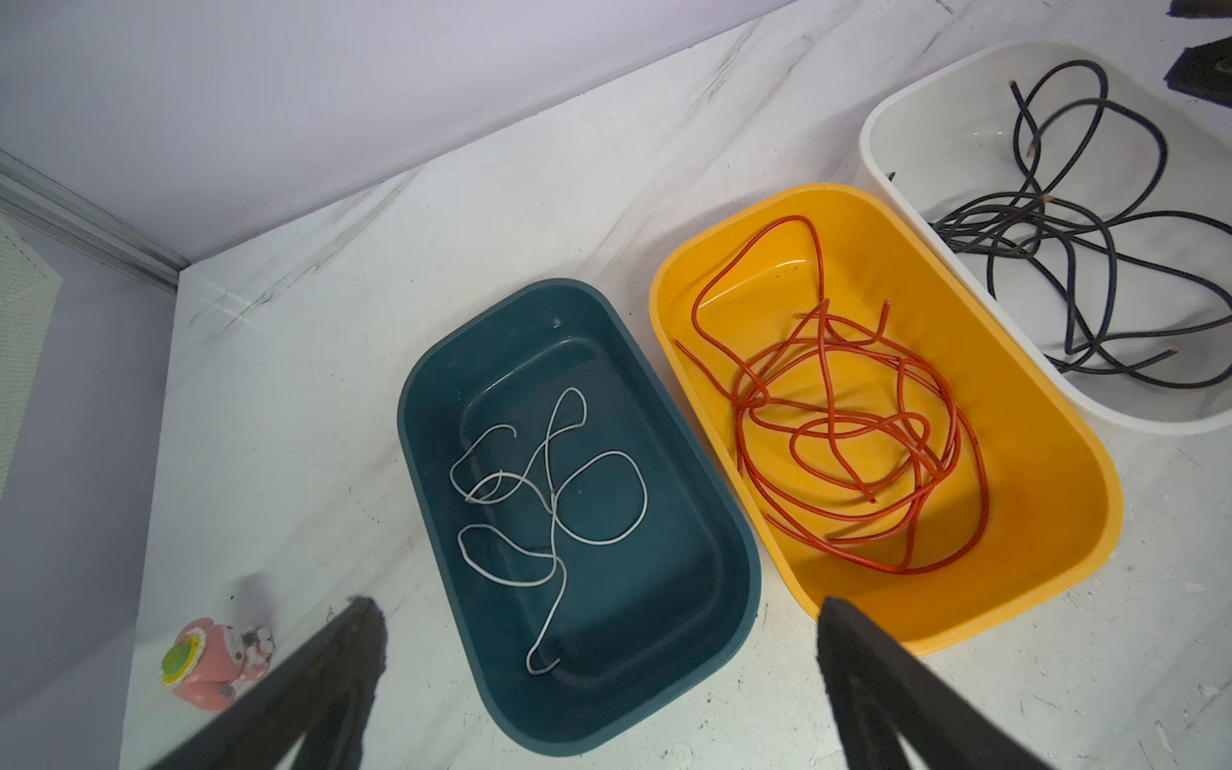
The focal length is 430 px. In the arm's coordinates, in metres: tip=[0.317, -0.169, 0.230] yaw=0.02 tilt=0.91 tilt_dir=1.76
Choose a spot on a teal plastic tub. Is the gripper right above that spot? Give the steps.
Teal plastic tub: pixel (656, 613)
Where the gripper would land: (668, 603)
Offset right in the picture ~ -0.007 m
Offset up in the picture ~ -0.006 m
Picture right, in the arm's axes = (cos(yaw), sin(yaw)) = (cos(0.02), sin(0.02)) = (1.000, 0.020)
Picture up, in the arm's axes = (-sin(yaw), cos(yaw)) = (-0.020, 1.000)
Move = offset right * picture right + offset up * picture up = -0.007 * (1.000, 0.020) + (-0.006) * (-0.020, 1.000) = (-0.007, -0.006) m
Goal = tip + move = (0.317, -0.169) + (-0.007, -0.006) = (0.310, -0.175) m
Length of the move = sqrt((-0.007)**2 + (-0.006)**2) = 0.009 m
Lined up (within 0.02 m)? 0.009 < 0.02, so yes
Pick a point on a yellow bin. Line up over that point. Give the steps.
Yellow bin: pixel (1054, 490)
Where the gripper would land: (668, 603)
Offset right in the picture ~ 0.207 m
Offset up in the picture ~ 0.048 m
Picture right, in the arm's axes = (cos(yaw), sin(yaw)) = (cos(0.02), sin(0.02)) = (1.000, 0.020)
Picture up, in the arm's axes = (-sin(yaw), cos(yaw)) = (-0.020, 1.000)
Move = offset right * picture right + offset up * picture up = 0.207 * (1.000, 0.020) + 0.048 * (-0.020, 1.000) = (0.206, 0.052) m
Goal = tip + move = (0.317, -0.169) + (0.206, 0.052) = (0.523, -0.117) m
Length of the move = sqrt(0.206**2 + 0.052**2) = 0.212 m
Lined up before the move (within 0.02 m)? 0.212 >= 0.02, so no
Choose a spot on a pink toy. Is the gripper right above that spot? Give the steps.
Pink toy: pixel (215, 659)
Where the gripper would land: (668, 603)
Offset right in the picture ~ -0.296 m
Offset up in the picture ~ -0.029 m
Picture right, in the arm's axes = (cos(yaw), sin(yaw)) = (cos(0.02), sin(0.02)) = (1.000, 0.020)
Picture up, in the arm's axes = (-sin(yaw), cos(yaw)) = (-0.020, 1.000)
Move = offset right * picture right + offset up * picture up = -0.296 * (1.000, 0.020) + (-0.029) * (-0.020, 1.000) = (-0.295, -0.035) m
Goal = tip + move = (0.317, -0.169) + (-0.295, -0.035) = (0.022, -0.204) m
Length of the move = sqrt((-0.295)**2 + (-0.035)**2) = 0.297 m
Lined up (within 0.02 m)? 0.297 >= 0.02, so no
